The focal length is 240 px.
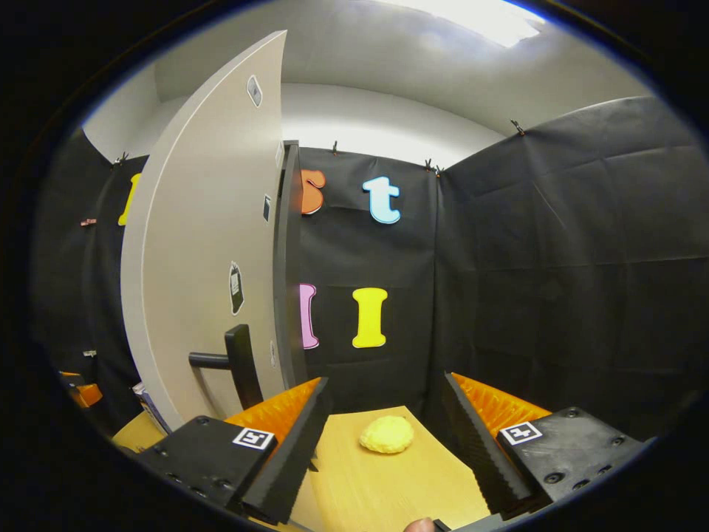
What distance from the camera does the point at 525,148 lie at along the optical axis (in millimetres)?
618

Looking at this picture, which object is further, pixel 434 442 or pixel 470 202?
pixel 470 202

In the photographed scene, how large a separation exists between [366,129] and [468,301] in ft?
3.78

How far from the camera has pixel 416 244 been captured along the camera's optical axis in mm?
1041

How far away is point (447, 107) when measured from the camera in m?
1.42

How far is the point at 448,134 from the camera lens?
1328mm

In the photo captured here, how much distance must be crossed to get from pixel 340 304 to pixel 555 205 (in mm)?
874

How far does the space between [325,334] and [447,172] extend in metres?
1.01

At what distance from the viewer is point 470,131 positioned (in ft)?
4.71

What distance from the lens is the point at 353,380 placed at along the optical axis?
91.9 centimetres

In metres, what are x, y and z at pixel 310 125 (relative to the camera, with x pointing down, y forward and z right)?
(-0.861, 1.090, -0.264)

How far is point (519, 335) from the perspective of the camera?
2.031ft

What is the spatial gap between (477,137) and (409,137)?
0.70 meters

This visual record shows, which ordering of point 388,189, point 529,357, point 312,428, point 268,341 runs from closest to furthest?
point 312,428 < point 268,341 < point 529,357 < point 388,189

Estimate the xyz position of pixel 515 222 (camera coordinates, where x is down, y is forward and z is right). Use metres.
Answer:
(-0.180, 0.686, 0.552)

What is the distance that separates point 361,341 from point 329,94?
5.466 ft

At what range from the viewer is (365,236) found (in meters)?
0.98

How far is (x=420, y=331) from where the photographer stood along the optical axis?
1006 millimetres

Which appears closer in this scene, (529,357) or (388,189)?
(529,357)

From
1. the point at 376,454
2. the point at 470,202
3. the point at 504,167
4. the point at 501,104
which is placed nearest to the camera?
the point at 376,454

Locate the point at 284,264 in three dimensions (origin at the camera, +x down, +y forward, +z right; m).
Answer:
(-0.004, 0.384, -0.116)

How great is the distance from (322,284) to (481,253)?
0.63 metres
